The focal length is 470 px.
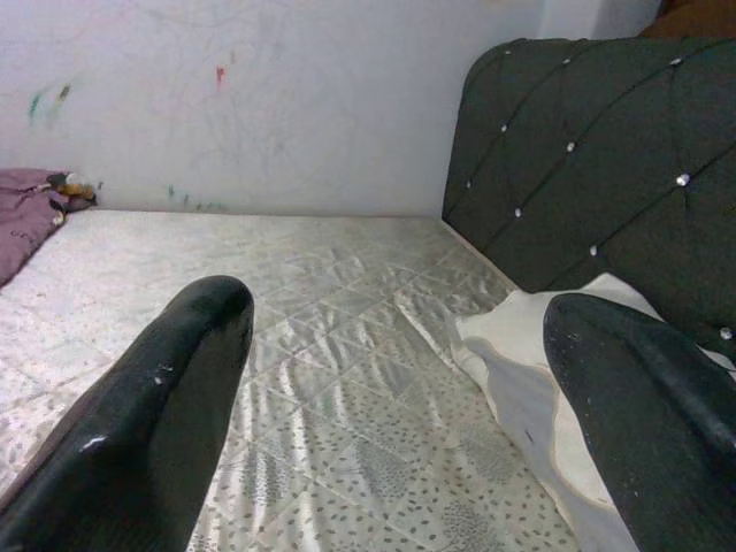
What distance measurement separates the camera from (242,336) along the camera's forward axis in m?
0.10

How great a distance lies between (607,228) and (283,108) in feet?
2.96

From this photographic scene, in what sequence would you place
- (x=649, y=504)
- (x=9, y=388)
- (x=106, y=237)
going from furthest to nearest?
(x=106, y=237) > (x=9, y=388) > (x=649, y=504)

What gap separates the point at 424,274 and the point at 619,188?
18.36 inches

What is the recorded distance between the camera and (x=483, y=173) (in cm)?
128.8

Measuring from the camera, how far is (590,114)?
3.013ft

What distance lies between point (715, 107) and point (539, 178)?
0.38 metres

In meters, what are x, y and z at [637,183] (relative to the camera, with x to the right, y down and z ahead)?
(0.465, -0.158, 0.821)

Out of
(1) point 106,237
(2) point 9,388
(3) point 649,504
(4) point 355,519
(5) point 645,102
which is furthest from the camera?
(1) point 106,237

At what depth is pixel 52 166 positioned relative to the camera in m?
1.24

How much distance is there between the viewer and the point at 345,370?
0.78m

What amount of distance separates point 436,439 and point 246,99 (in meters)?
1.04

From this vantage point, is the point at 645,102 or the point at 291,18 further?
the point at 291,18

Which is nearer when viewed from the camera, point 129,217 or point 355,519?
point 355,519

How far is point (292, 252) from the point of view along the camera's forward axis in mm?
1176

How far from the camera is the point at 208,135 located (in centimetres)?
129.7

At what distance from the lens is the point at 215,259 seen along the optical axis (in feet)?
3.58

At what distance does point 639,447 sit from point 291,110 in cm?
136.8

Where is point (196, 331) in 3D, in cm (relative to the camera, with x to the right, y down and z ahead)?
(-2.9, 1.0, 7.7)

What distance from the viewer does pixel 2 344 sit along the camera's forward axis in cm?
73.3

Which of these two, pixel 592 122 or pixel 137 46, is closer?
pixel 592 122

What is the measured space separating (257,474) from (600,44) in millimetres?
1037

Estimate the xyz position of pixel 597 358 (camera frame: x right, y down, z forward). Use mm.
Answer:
(40, 15, 84)
